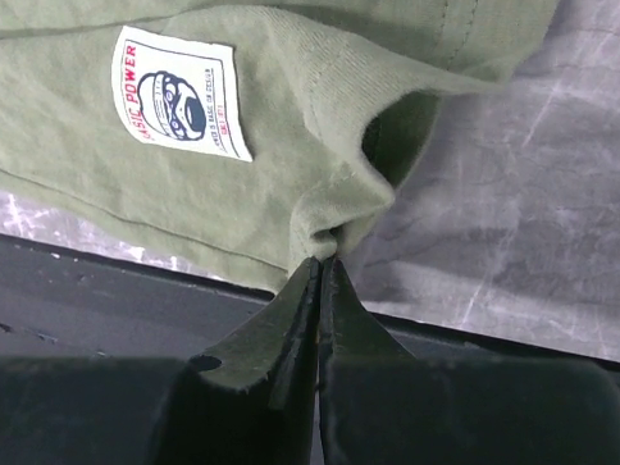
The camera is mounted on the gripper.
Seen from the camera, point x=602, y=209 lies at a depth of 0.12m.
The straight-line distance between point x=489, y=28 and point x=514, y=273 is 0.07m.
Along the camera's viewing axis, point x=16, y=425 is 0.03m out.
Going straight from point x=19, y=214 to point x=100, y=223 covers 0.05m.
